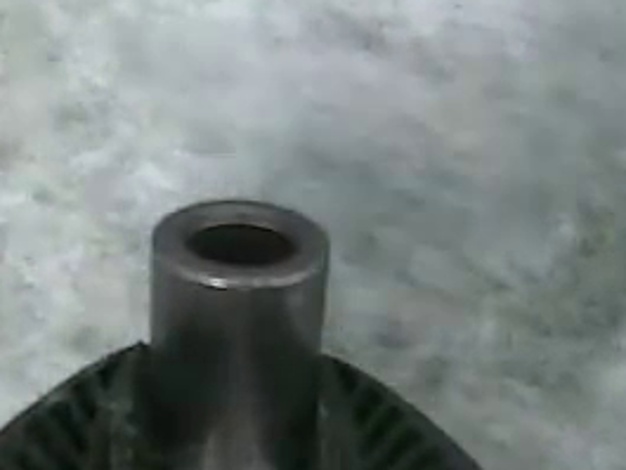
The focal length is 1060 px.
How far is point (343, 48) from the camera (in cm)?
13.5
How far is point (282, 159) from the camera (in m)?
0.137
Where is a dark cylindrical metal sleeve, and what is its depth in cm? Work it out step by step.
Pixel: (239, 265)
Opposite edges: (149, 372), (317, 379)
Apparent span = sqrt((317 - 149)^2 + (379 - 372)^2) = 168 px
True span ≈ 1.8 cm
Distance from the camera = focal length * true span / apparent span = 1060 * 1.8 / 168 = 11.4 cm
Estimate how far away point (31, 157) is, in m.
0.135
